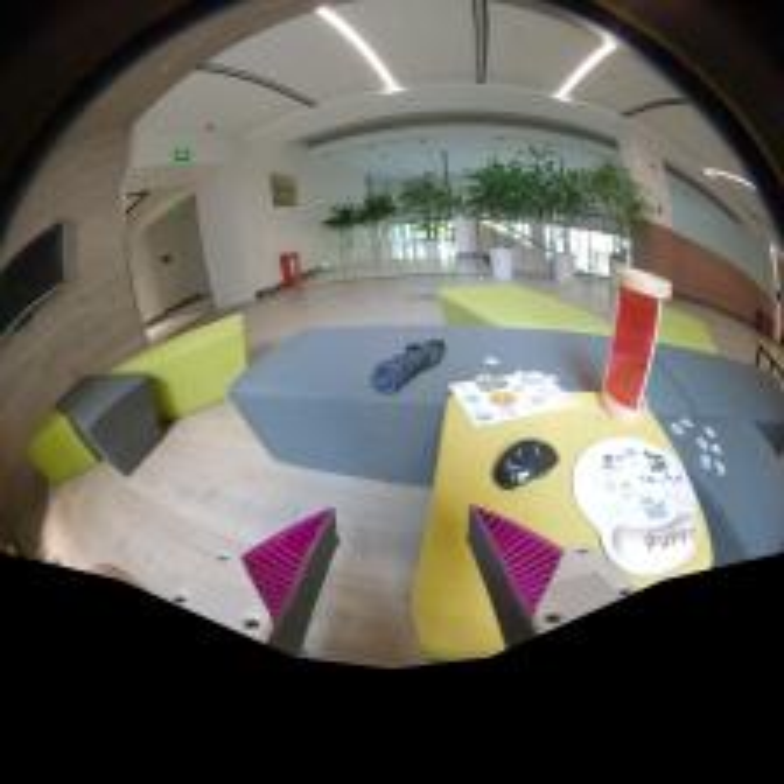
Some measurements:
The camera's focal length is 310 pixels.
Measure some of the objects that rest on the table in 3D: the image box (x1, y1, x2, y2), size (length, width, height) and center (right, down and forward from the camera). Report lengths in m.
black computer mouse: [494, 441, 560, 490], [0.092, 0.049, 0.032], [0.174, 0.096, 0.370] m

